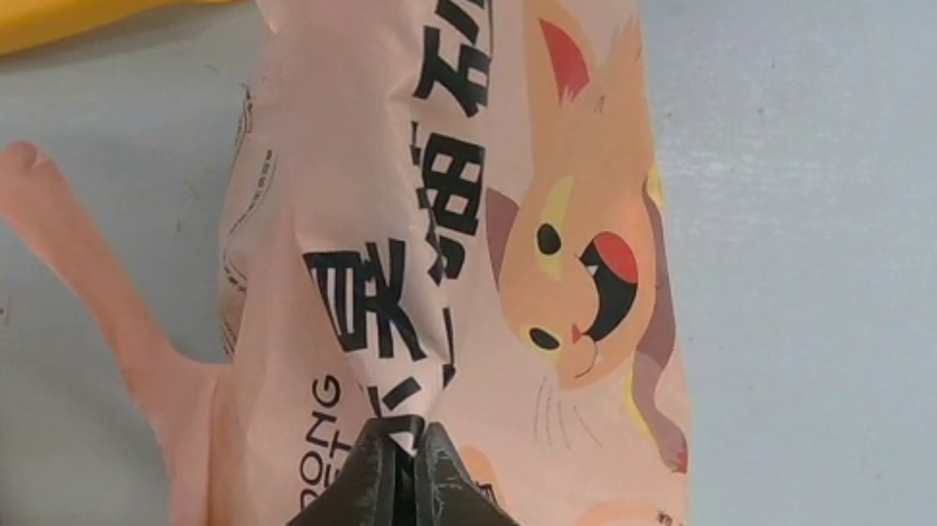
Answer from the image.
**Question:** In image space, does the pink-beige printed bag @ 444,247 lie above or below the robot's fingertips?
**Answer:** Above

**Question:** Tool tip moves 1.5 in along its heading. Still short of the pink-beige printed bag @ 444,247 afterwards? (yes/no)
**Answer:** No

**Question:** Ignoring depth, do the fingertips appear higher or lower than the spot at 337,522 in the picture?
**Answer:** Higher

